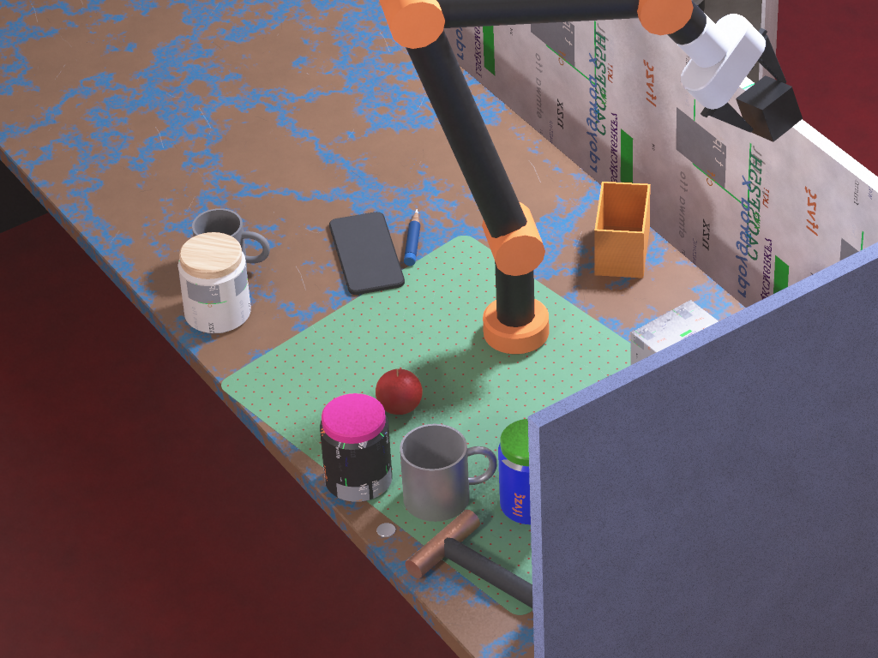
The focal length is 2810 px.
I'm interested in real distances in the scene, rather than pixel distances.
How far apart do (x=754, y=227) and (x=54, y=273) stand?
4.894ft

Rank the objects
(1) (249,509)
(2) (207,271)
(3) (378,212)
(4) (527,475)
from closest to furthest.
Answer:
(4) (527,475) < (2) (207,271) < (3) (378,212) < (1) (249,509)

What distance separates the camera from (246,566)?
4.319 metres

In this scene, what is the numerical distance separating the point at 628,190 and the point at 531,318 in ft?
0.883

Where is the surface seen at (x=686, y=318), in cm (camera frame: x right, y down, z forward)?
(30.9, -1.3, 350.8)

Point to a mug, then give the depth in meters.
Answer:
[439, 471], 3.419 meters

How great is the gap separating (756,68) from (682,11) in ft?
5.298

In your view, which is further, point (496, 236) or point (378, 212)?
point (378, 212)

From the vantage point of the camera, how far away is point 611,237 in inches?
148.25

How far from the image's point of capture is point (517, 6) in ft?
10.982

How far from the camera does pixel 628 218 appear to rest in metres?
3.872

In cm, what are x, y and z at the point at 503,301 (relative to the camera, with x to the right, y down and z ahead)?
(8.4, -3.6, 366.5)

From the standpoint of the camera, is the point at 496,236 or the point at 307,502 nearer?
the point at 496,236

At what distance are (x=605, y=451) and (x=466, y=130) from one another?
643 millimetres

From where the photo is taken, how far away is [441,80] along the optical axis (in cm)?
339.8

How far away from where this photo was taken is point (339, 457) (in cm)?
345.3

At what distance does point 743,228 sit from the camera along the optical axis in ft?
12.719

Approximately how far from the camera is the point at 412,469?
11.249 feet

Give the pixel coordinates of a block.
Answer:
[769,108]
